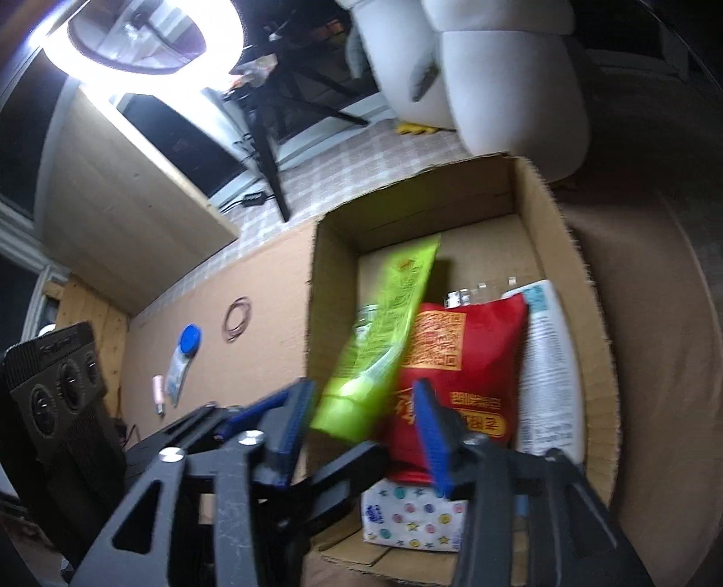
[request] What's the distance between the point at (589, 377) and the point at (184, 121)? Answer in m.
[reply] About 0.579 m
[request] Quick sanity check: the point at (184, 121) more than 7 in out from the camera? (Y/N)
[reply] Y
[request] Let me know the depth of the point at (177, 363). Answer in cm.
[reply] About 37.9 cm
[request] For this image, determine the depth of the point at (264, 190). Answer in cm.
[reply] About 40.8 cm
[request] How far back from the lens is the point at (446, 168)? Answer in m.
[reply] About 0.170 m
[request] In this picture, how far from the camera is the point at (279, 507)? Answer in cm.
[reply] About 6.9 cm
